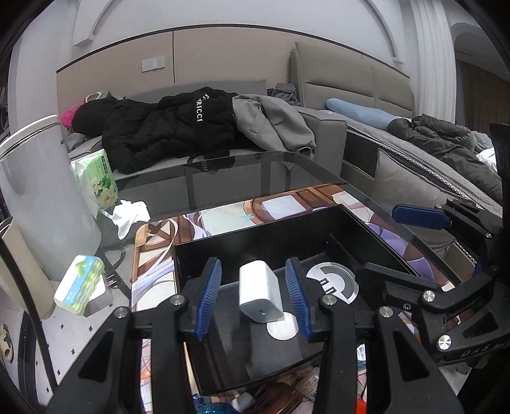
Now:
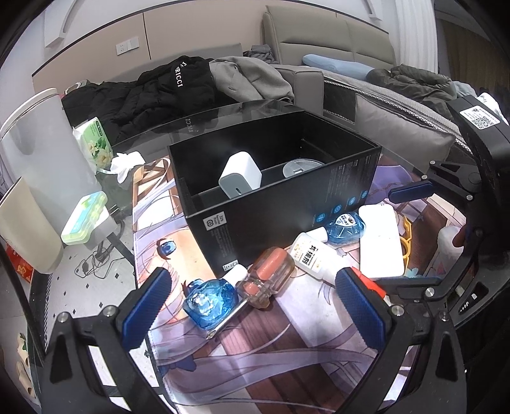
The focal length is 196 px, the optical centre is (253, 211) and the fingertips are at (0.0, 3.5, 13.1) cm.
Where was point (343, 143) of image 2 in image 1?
[373, 252]
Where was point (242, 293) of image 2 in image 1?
out of view
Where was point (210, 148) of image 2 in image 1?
[225, 247]
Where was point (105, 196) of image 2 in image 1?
[102, 264]
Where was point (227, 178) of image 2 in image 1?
[250, 303]
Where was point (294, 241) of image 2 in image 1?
[306, 375]
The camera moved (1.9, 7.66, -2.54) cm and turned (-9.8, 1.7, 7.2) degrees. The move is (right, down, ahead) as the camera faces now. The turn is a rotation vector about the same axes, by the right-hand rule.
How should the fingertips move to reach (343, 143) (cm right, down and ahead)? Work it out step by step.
Match in image 1: (373, 252)
Lens distortion: too large to triangulate
Depth by eye ≈ 18.8 cm
Right of the camera ≈ 9.8 cm
Down from the camera ≈ -7.5 cm
Offset = (right, down, depth) - fingertips = (9.8, -7.5, 18.8) - (0.0, 3.5, 13.1) = (9.8, -11.0, 5.7) cm
Between the fingers? no
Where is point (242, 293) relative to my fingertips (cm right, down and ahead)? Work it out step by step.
Match in image 1: out of view, so can't triangulate
Depth by eye ≈ 12.3 cm
Right of the camera ≈ -0.8 cm
Down from the camera ≈ 5.5 cm
Offset = (right, down, depth) - fingertips = (-0.8, 5.5, 12.3) - (0.0, 3.5, 13.1) = (-0.8, 2.0, -0.8) cm
Between the fingers? maybe
